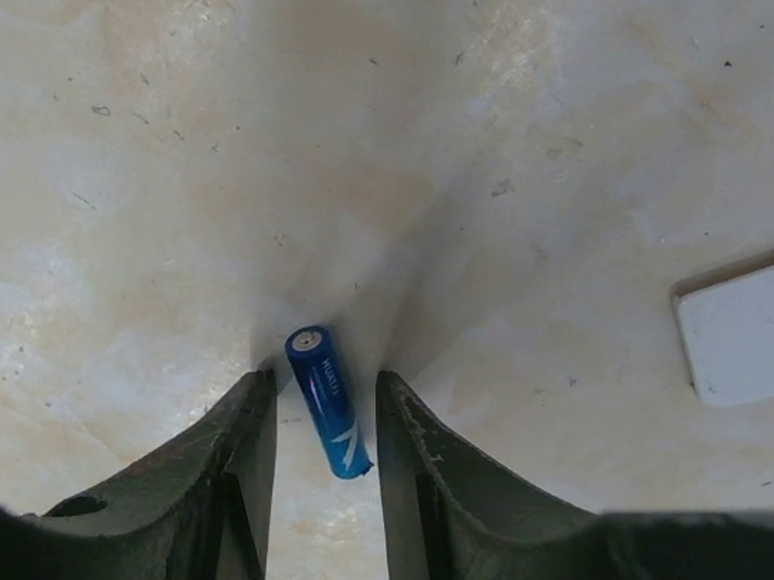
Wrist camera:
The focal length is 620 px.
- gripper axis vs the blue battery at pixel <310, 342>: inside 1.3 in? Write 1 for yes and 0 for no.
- 1
